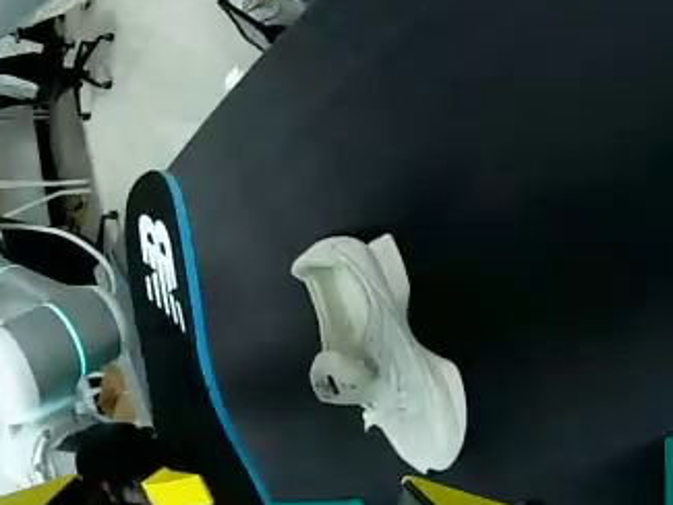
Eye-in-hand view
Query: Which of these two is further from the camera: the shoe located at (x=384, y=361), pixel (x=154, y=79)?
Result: Pixel (x=154, y=79).
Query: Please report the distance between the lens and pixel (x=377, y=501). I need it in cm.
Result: It's roughly 53.7 cm from the lens.
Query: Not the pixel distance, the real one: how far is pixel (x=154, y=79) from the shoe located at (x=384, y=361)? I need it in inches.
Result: My estimate is 91.7 in.
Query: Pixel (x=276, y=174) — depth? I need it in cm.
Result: Looks like 62.7 cm.
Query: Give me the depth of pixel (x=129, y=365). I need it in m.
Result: Its depth is about 0.971 m.
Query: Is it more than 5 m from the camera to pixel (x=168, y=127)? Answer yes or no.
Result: no
